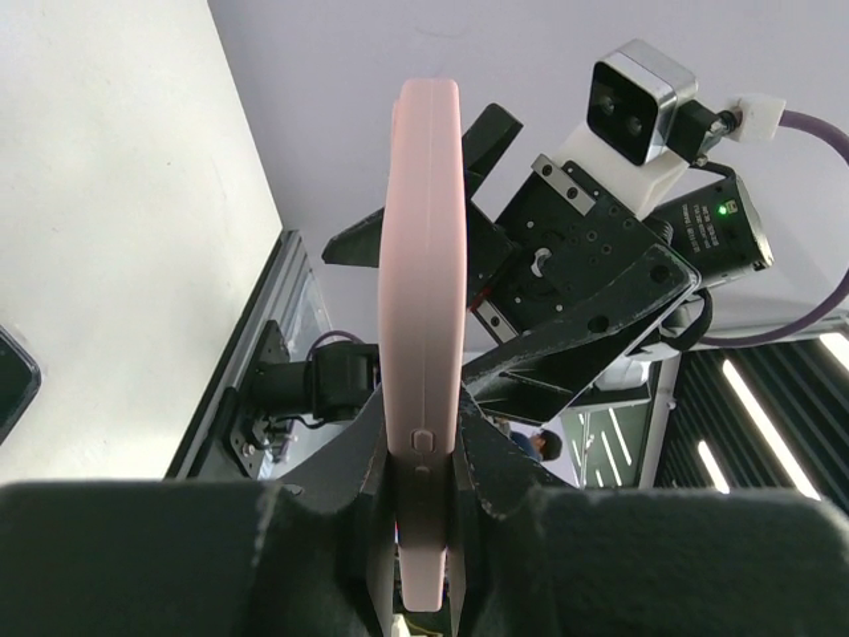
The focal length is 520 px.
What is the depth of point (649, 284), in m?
0.225
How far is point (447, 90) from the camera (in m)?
0.105
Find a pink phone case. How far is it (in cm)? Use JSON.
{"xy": [422, 244], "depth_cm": 8.0}
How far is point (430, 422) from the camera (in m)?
0.092
